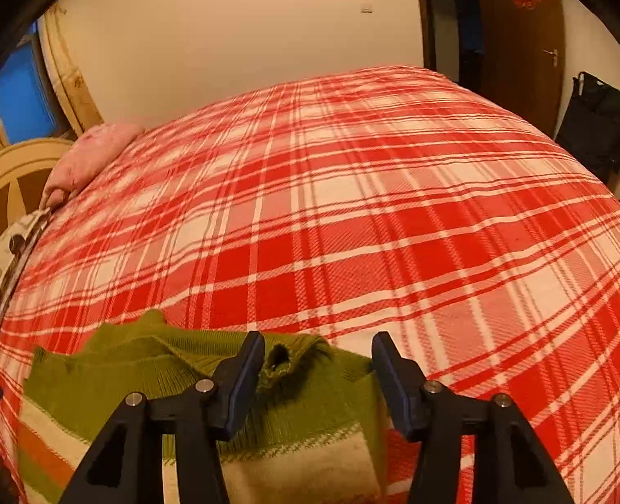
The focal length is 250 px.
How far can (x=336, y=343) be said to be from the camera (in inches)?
5.99

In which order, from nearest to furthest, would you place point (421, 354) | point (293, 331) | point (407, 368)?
point (407, 368) → point (421, 354) → point (293, 331)

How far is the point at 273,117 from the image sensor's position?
0.49 m

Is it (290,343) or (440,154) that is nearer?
(290,343)

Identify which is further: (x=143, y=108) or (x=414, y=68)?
(x=143, y=108)

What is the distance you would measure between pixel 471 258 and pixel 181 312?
0.24 meters

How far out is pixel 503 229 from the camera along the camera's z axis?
0.613ft

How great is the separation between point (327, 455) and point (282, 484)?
2.9cm

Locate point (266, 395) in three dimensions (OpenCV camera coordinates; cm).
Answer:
(-2.3, 7.3, 11.3)

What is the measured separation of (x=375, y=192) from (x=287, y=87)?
0.76m

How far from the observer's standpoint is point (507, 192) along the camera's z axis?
21.9cm

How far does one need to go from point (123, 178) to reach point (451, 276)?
71.8 cm

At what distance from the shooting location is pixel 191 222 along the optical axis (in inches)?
10.84

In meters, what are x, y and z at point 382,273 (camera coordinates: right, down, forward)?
(0.053, 0.016, 0.180)

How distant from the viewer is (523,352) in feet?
0.38

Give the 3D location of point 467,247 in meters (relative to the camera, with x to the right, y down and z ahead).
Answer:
(0.131, -0.006, 0.181)

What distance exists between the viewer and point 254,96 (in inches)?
30.54

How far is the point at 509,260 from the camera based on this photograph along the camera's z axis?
0.539 feet

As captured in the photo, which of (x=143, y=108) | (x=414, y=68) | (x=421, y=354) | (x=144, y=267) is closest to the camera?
(x=421, y=354)

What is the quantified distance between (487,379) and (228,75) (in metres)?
1.92

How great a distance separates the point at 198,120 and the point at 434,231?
811mm

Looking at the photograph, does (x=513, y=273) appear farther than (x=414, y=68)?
No

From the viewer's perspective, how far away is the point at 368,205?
0.23 m
